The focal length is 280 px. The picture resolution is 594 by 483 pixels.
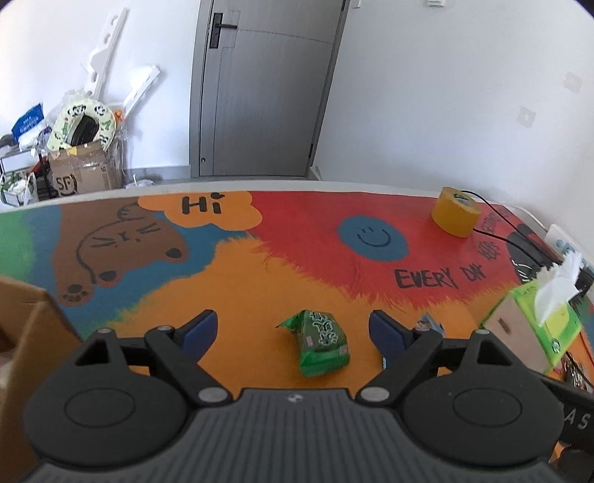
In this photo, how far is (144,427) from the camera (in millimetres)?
44

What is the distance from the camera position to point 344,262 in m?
0.292

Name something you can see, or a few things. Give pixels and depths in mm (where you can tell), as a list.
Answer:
- cardboard box [26,334]
- green snack [322,343]: 177 mm

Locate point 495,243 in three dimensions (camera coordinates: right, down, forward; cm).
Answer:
(35.5, -0.8, 39.6)

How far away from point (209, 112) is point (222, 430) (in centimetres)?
174.3

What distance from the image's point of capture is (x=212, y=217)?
312 mm

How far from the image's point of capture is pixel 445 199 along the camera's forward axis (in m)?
0.378

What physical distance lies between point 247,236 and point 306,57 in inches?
62.99

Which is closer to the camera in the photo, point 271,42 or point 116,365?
point 116,365

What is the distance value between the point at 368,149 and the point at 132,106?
1.293 m

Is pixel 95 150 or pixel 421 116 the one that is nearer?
pixel 421 116

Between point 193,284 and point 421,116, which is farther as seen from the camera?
point 421,116

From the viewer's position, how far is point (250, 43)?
125.6cm

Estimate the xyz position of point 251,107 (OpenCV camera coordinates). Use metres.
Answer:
(-0.262, -0.873, 1.542)

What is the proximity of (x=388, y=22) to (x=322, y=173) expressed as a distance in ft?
3.468

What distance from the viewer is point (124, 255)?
243 millimetres

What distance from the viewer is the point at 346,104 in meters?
1.398

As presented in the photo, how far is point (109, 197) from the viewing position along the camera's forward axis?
1.026 ft
